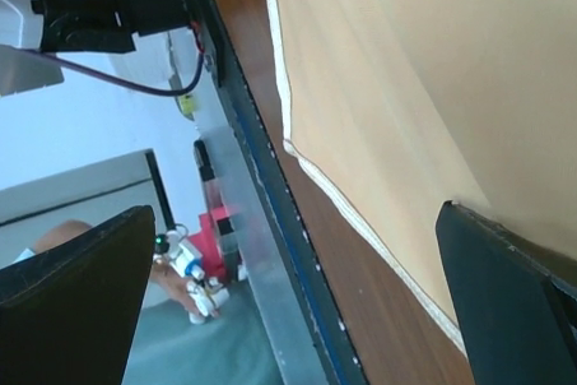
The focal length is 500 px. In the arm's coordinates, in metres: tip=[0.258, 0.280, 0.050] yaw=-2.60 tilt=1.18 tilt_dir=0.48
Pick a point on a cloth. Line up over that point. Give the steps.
Cloth: pixel (484, 3)
Going straight down, the gripper lands at: (418, 173)
Gap right in the image ≈ 0.008 m
Gap up in the image ≈ 0.066 m
Image right, in the arm's axes = (cos(yaw), sin(yaw)) = (cos(-2.60), sin(-2.60)) = (-0.857, -0.516)
Image up, in the arm's axes = (-sin(yaw), cos(yaw)) = (0.516, -0.857)
Move = gap right × image right + gap up × image up = 0.008 × (-0.857, -0.516) + 0.066 × (0.516, -0.857) = (0.027, -0.061) m
Target = tip + move = (0.258, 0.280) + (0.027, -0.061) = (0.285, 0.219) m
Distance to move = √(0.027² + (-0.061)²) = 0.067 m
Lined up before the move (within 0.02 m)? 0.067 ≥ 0.02, so no
